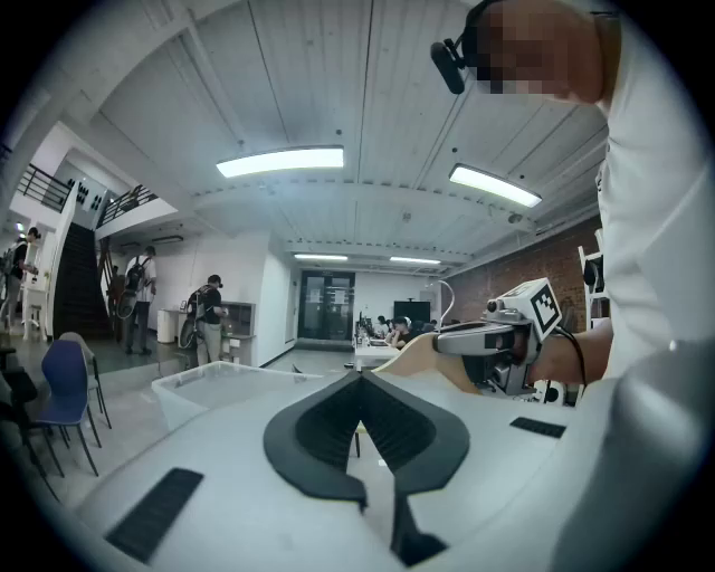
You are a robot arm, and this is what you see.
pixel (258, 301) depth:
293 cm
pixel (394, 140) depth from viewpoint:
133 cm
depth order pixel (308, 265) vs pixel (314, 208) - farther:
pixel (308, 265)
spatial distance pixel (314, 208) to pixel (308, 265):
246 cm
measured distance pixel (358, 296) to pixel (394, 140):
398 cm
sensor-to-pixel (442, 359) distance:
20 cm
